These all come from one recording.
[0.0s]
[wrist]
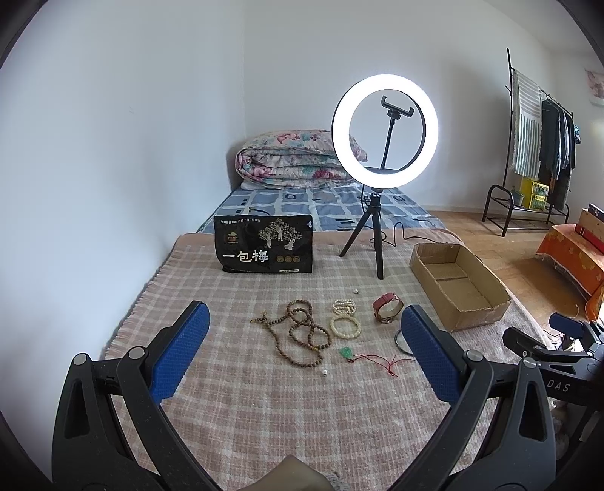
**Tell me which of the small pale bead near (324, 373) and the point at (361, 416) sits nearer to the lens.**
the point at (361, 416)

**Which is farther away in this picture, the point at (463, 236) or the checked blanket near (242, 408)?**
the point at (463, 236)

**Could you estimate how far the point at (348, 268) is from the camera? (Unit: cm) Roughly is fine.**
approx. 58 cm

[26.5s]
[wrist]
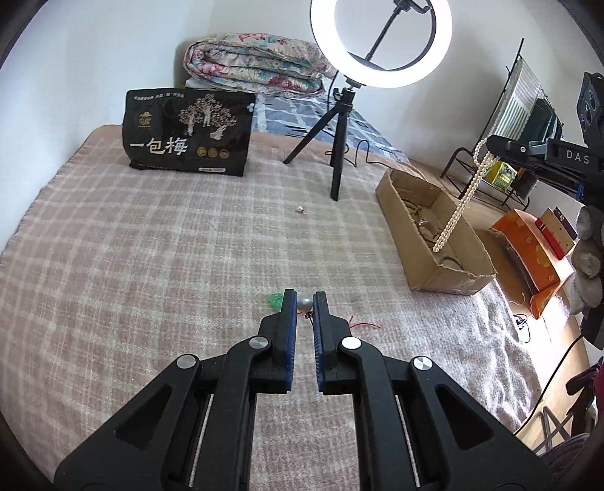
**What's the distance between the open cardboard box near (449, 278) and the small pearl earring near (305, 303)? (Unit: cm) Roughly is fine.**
approx. 26 cm

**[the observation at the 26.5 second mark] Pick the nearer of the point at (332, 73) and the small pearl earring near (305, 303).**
the small pearl earring near (305, 303)

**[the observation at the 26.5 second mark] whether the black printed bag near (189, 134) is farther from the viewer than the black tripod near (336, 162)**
no

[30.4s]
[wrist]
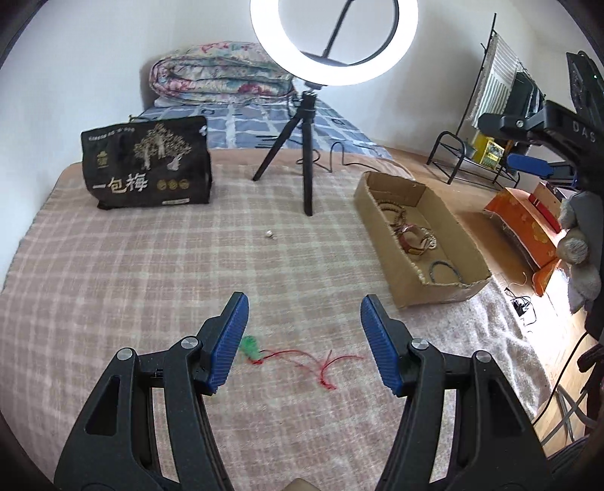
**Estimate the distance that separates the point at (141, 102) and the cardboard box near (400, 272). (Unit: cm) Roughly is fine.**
approx. 119 cm

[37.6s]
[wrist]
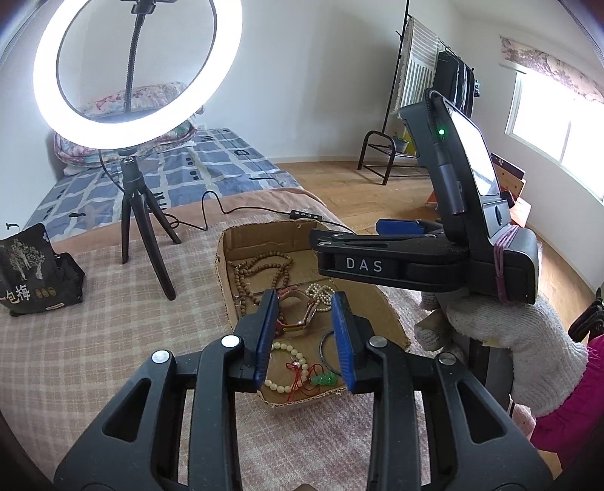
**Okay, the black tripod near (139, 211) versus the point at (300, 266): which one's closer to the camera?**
the black tripod near (139, 211)

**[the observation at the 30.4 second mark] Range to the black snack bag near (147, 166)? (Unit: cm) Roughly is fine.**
approx. 29 cm

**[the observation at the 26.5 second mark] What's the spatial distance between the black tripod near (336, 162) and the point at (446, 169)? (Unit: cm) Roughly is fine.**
approx. 189 cm

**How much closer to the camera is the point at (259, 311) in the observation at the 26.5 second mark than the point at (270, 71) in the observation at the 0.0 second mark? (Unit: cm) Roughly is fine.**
116 cm

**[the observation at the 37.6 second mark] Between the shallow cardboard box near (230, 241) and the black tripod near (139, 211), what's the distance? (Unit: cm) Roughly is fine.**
approx. 15 cm

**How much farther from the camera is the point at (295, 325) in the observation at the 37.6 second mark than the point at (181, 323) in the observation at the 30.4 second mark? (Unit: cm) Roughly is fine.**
5 cm

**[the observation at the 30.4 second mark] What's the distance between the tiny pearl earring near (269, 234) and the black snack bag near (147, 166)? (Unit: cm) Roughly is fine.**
approx. 22 cm

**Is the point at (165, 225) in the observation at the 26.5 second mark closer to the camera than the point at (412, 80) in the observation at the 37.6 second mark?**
yes

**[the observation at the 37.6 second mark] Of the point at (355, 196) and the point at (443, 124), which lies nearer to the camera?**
the point at (443, 124)

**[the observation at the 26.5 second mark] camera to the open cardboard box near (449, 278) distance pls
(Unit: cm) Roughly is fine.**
approx. 27 cm

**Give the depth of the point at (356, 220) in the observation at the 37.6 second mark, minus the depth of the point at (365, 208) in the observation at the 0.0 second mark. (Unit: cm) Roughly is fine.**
18 cm

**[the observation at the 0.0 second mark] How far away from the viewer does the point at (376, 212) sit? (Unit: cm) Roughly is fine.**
approx. 54 cm

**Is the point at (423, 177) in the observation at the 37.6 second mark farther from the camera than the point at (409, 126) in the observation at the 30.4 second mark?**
yes

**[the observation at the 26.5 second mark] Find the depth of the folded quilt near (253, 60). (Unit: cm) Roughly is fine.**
approx. 84 cm

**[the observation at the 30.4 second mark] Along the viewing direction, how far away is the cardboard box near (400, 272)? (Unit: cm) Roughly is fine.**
approx. 27 cm

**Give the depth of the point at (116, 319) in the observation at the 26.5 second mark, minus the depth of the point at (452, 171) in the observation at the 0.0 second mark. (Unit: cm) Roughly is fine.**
-156 cm

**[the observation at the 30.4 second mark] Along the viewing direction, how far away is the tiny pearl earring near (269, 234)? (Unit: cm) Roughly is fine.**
approx. 33 cm

